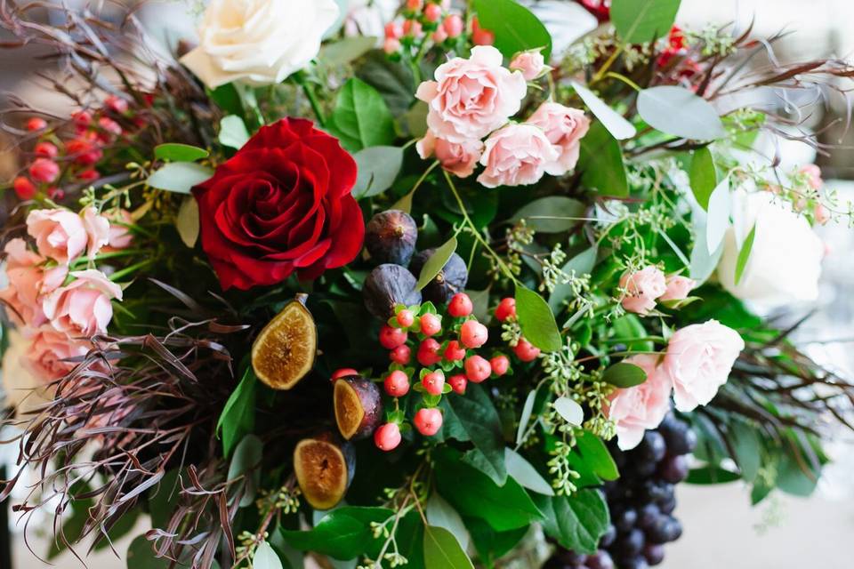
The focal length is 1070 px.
In the real world, how wide is the pink flower cluster near (490,115)? Answer: 8.8 cm
With the gripper opened to 6.4 cm, will the whole dark fig near (389,290) fit between the fingers? Answer: Yes
Jaw opening for the pink rose near (471,96)? Answer: 5.2 cm
Would the red rose near (280,207) go between two walls 20 cm apart? Answer: Yes
